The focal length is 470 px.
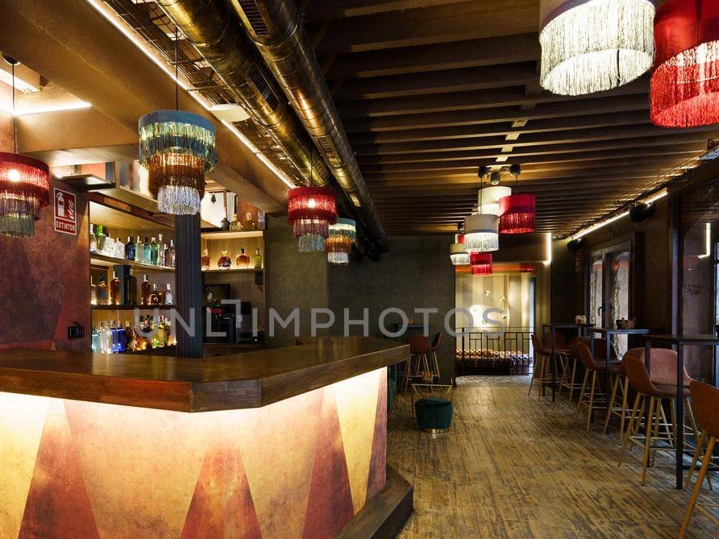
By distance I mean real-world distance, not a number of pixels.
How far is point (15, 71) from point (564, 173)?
5.63m

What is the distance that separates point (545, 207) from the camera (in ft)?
26.9

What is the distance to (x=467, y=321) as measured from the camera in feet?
46.2

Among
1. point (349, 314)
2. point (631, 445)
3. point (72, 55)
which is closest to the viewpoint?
point (72, 55)

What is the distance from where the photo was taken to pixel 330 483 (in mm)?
2580

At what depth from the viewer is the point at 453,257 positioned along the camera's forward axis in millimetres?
8934

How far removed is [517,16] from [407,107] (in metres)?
1.14

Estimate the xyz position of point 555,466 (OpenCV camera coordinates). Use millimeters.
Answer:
(1925, 2006, 4754)

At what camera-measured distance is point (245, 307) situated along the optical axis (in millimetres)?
6689

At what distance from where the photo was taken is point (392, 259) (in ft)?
33.9

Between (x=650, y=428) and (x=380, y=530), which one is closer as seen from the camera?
(x=380, y=530)

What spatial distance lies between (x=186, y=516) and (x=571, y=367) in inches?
341

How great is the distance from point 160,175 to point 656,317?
22.8ft

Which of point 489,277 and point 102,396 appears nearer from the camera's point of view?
point 102,396

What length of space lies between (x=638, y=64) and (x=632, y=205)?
6516 mm

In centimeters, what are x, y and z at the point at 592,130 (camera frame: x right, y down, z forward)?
(211, -123, 478)

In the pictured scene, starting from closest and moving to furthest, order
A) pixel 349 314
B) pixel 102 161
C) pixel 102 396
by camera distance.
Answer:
pixel 102 396, pixel 102 161, pixel 349 314

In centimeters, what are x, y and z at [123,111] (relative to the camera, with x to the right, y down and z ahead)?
(-154, -100, 306)

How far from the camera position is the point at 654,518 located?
359 centimetres

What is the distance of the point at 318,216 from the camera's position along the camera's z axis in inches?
151

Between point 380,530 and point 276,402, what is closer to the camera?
point 276,402

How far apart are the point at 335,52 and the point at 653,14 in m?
1.92

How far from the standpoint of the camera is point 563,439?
582cm
